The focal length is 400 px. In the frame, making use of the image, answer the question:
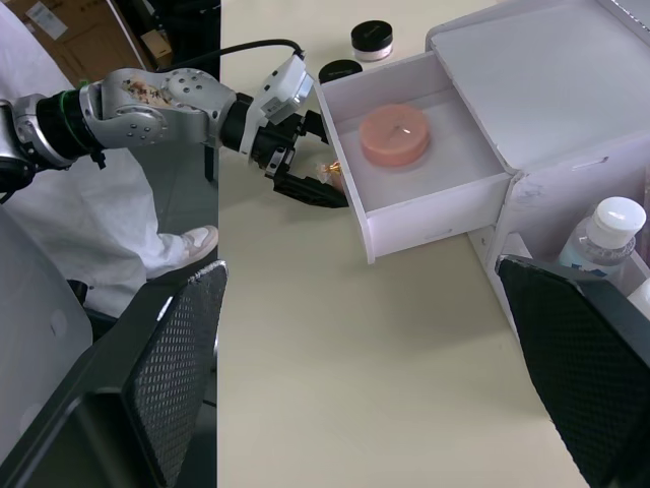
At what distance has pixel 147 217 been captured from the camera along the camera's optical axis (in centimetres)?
99.9

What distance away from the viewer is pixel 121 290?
898mm

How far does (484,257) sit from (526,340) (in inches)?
9.45

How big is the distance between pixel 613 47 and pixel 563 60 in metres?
0.04

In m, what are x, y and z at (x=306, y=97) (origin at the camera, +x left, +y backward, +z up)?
(0.018, -0.365, 0.131)

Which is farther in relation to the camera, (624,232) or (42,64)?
(42,64)

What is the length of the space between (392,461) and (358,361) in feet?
0.24

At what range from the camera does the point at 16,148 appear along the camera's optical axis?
0.35 metres

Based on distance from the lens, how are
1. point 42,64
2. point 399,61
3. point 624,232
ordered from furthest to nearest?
1. point 42,64
2. point 399,61
3. point 624,232

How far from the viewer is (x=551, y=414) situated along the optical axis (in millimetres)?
80

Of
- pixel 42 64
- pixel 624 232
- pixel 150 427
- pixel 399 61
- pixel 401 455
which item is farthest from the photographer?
pixel 42 64

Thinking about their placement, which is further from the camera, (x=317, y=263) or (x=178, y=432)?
(x=317, y=263)

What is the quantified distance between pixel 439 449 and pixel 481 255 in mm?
148

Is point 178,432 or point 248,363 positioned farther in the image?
point 248,363

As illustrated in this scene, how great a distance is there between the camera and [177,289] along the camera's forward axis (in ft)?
0.24

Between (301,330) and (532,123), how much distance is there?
0.23 m

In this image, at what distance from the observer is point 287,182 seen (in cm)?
38.9

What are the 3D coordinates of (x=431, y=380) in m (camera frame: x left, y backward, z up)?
(-0.080, -0.300, -0.106)

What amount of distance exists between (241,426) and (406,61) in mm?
333

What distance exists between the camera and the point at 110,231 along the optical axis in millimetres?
893

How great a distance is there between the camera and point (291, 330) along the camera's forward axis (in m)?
0.34

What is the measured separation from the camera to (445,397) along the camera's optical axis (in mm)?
292

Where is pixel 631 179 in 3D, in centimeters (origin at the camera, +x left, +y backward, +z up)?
(-20.4, -26.3, 4.0)
